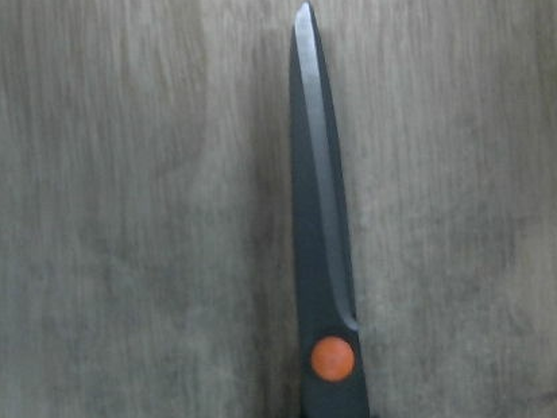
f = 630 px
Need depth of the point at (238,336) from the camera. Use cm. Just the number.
15.3
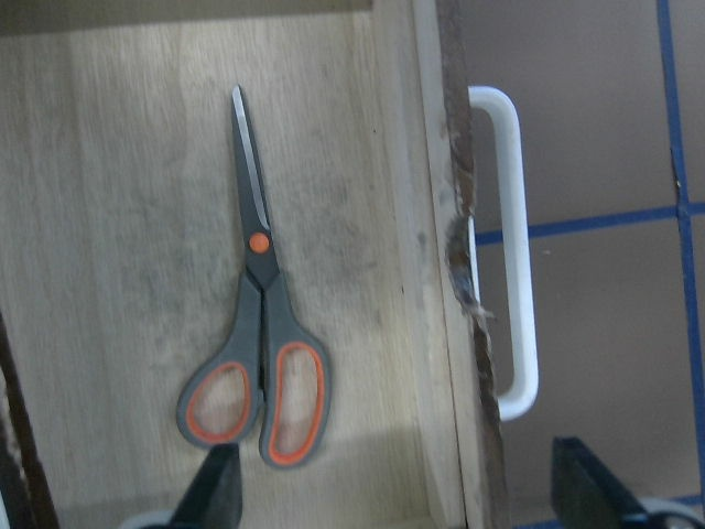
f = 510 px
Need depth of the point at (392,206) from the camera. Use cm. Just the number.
27.9
